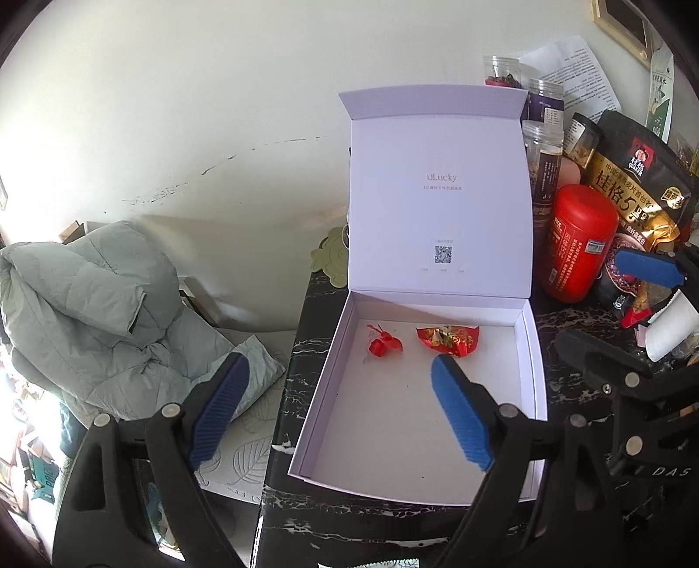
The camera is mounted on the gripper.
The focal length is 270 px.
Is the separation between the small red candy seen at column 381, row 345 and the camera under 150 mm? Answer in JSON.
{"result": false}
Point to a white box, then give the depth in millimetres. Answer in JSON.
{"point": [430, 406], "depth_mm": 255}
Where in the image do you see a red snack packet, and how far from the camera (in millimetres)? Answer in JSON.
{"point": [448, 338], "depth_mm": 287}
